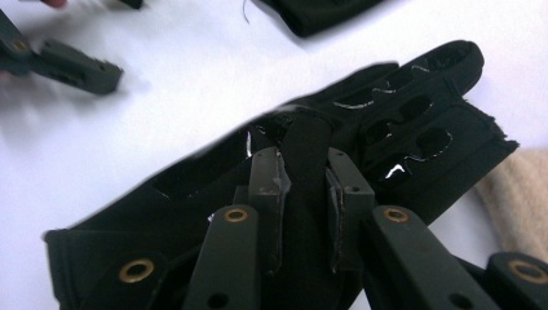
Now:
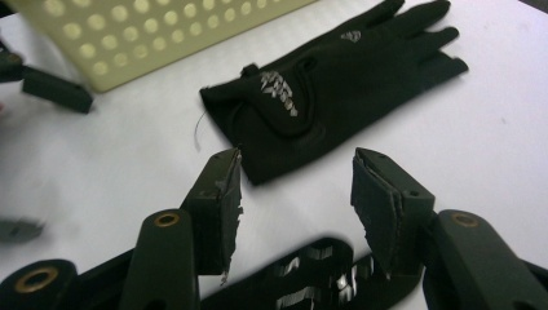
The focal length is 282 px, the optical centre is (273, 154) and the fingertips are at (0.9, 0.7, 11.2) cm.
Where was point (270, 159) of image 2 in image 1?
[316, 13]
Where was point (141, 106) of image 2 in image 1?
[188, 1]
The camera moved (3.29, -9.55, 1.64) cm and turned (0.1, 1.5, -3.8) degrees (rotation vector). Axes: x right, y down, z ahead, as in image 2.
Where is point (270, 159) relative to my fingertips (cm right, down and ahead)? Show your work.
Match in image 1: (316, 13)
Lens distortion: small
Without the rotation = (316, 13) rotated by (-0.1, -1.5, 3.8) degrees = (318, 17)
Parallax in y = 17 - 159 = -142 px
Pixels from centre = 17 - 154 = -137 px
Depth = (focal length · move down - pixels from centre · move ahead) / parallax = (282 · (-9.55) - (-137) · 1.64) / (-142) = (-2693.1 - (-224.68)) / (-142) = -2468.42 / (-142) = 17.4 cm
Right of the camera = (x - centre x) · depth / focal length = (270 - 273) · 17.4 / 282 = -0.2 cm
Down from the camera = (y - centre y) · depth / focal length = (159 - 154) · 17.4 / 282 = 0.3 cm
From the fingertips = (right, down, depth) - fingertips = (-0.2, 0.3, 17.4) - (0.9, 0.7, 11.2) = (-1.1, -0.4, 6.2) cm
Is that point where the fingertips would close? no
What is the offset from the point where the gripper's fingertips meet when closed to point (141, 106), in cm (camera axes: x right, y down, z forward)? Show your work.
Match in image 1: (188, 1)
Lens distortion: small
Without the rotation = (188, 1) rotated by (-0.1, -1.5, 3.8) degrees = (190, -5)
Parallax in y = -5 - 106 = -111 px
Pixels from centre = -5 - 154 = -159 px
Depth = (focal length · move down - pixels from centre · move ahead) / parallax = (282 · (-9.55) - (-159) · 1.64) / (-111) = (-2693.1 - (-260.76)) / (-111) = -2432.34 / (-111) = 21.9 cm
Right of the camera = (x - centre x) · depth / focal length = (141 - 273) · 21.9 / 282 = -10.3 cm
Down from the camera = (y - centre y) · depth / focal length = (106 - 154) · 21.9 / 282 = -3.7 cm
From the fingertips = (right, down, depth) - fingertips = (-10.3, -3.7, 21.9) - (0.9, 0.7, 11.2) = (-11.2, -4.4, 10.7) cm
Is that point where the fingertips would close? no
